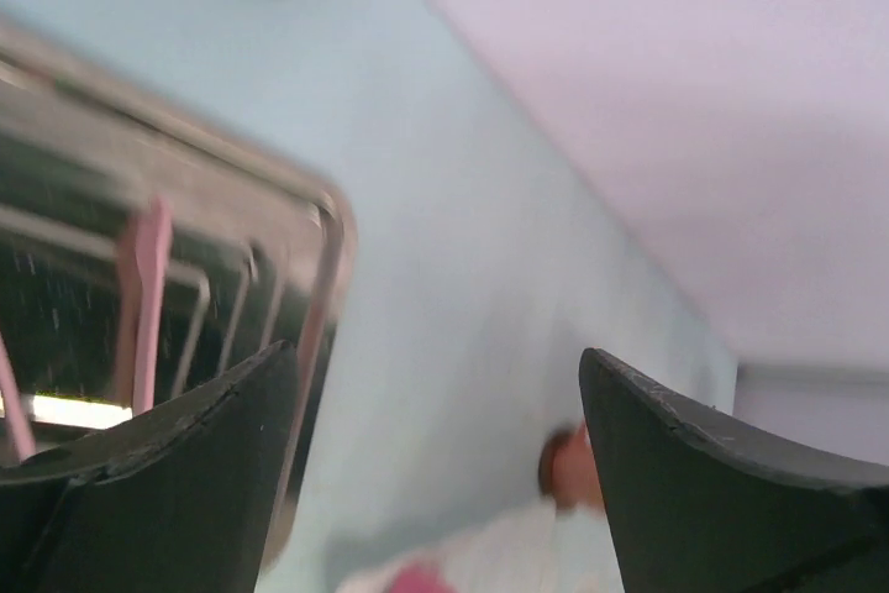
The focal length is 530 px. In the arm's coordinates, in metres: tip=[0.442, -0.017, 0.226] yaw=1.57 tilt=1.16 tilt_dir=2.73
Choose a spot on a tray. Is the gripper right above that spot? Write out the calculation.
Tray: at (52, 272)
Where the gripper would land: (185, 360)
Gap right in the picture ~ -0.066 m
Gap up in the picture ~ 0.044 m
Picture right, in the arm's axes = (cos(yaw), sin(yaw)) = (cos(1.57), sin(1.57)) = (0.001, 1.000)
Picture up, in the arm's axes = (-sin(yaw), cos(yaw)) = (-1.000, 0.001)
Move = gap right * picture right + gap up * picture up = -0.066 * (0.001, 1.000) + 0.044 * (-1.000, 0.001) = (-0.044, -0.066) m
New position = tip + move = (0.442, -0.017) + (-0.044, -0.066) = (0.398, -0.083) m
Distance to move = sqrt((-0.044)**2 + (-0.066)**2) = 0.079 m
Lined up (within 0.02 m)? 0.079 >= 0.02, so no
